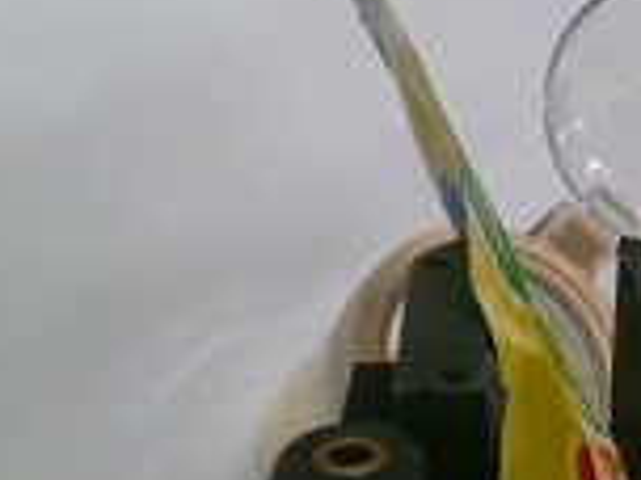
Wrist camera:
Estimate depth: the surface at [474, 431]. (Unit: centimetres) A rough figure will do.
8 centimetres
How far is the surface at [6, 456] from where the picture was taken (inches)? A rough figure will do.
11 inches
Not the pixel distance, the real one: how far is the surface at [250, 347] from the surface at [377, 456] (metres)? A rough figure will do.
0.24 metres
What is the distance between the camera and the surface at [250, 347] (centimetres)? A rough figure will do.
31 centimetres
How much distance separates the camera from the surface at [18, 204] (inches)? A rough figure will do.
12 inches
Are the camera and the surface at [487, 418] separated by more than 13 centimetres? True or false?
False
